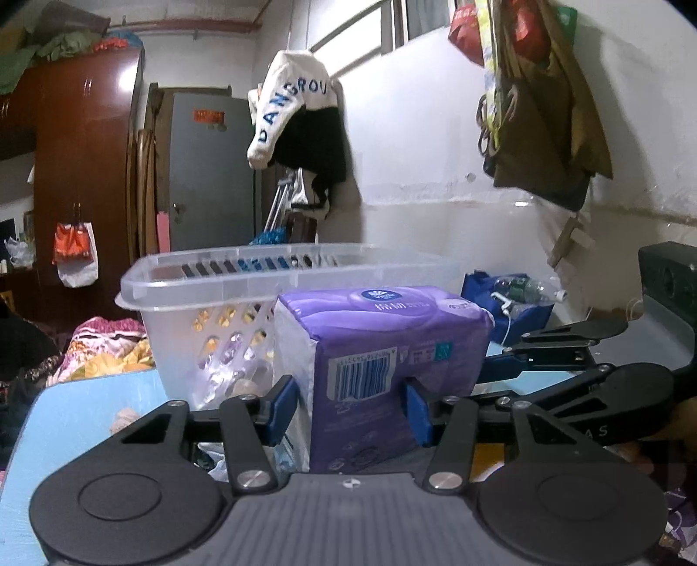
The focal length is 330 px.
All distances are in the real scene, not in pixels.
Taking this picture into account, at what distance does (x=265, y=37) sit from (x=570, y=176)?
9.644ft

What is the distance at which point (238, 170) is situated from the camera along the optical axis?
8.149 ft

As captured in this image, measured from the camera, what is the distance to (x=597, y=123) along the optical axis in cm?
45.3

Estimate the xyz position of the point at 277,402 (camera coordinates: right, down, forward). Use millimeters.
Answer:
(-27, 35, 118)

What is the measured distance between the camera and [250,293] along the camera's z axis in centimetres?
19.3

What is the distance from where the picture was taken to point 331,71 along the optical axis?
1.377 metres

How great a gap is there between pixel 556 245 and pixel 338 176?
3.353ft

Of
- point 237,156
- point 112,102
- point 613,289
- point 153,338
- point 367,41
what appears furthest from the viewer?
point 237,156

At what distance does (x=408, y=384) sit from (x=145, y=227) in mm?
2680

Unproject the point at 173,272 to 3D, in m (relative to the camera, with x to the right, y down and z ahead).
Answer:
(-0.188, -0.040, 0.313)

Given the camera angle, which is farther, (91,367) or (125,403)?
(91,367)

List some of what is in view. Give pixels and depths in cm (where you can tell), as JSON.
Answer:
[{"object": "window", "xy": [392, 27]}, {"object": "light-blue table", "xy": [83, 392], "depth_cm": 25.4}, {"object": "clear perforated plastic basket", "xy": [209, 288]}, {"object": "grey door", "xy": [209, 173], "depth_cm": 234.3}, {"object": "purple tissue pack", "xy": [392, 340], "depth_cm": 14.2}, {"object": "brown bag", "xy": [549, 127], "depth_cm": 49.0}]

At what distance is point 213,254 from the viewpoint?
1.119 ft

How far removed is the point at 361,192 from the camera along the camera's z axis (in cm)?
136.8

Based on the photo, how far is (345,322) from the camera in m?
0.138

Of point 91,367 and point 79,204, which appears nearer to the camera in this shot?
point 91,367

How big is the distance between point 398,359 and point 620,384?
12.1cm

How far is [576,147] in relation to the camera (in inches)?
17.93
